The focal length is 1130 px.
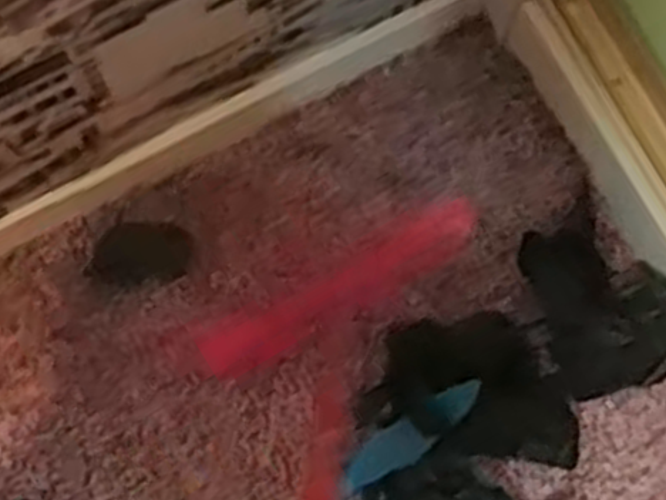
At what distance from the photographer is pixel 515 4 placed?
1285mm

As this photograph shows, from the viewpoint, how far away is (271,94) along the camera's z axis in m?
1.254

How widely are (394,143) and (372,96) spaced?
0.063 metres

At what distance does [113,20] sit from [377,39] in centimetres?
39.8

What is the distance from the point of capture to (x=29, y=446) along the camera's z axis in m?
1.204

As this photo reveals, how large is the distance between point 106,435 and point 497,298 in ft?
1.510

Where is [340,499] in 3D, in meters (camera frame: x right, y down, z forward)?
(0.009, 0.274, 1.229)

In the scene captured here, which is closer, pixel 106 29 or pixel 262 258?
pixel 106 29

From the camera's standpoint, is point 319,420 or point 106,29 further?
point 319,420

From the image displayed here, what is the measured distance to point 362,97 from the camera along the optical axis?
133.8 cm

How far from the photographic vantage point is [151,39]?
1.013m

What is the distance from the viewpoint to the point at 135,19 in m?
0.966

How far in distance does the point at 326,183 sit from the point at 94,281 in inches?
11.31

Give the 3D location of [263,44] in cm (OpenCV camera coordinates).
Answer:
(-7.0, -20.7, 115.3)

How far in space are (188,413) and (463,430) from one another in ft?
0.979

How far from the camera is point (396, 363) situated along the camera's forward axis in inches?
49.21

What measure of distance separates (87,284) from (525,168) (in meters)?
0.522

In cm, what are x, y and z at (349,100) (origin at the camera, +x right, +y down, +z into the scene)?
(1.9, -17.6, 133.7)

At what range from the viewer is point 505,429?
119.5 cm

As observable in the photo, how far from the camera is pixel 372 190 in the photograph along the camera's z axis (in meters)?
1.315
